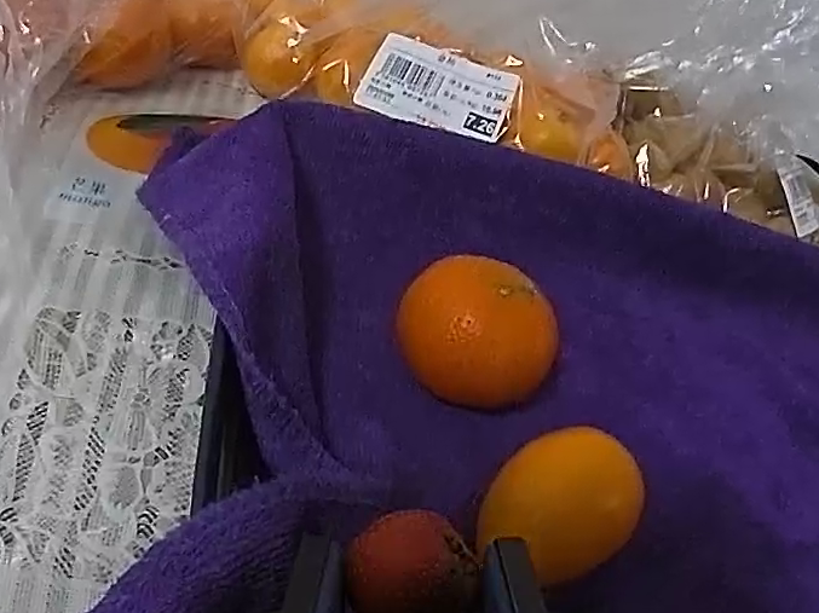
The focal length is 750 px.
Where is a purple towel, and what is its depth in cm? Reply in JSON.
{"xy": [788, 591], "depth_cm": 18.3}
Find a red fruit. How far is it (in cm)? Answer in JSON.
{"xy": [411, 570], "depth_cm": 11.0}
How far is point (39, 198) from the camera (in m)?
0.205
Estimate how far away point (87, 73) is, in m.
0.242
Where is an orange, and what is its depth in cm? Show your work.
Position in the image: (472, 319)
Endpoints: (396, 331), (557, 331)
Span in the image = 557 - 396 = 161 px
Actual span ≈ 4.1 cm
Distance = focal length * actual span / span in the image = 750 * 4.1 / 161 = 19.1 cm
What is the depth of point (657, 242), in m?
0.250
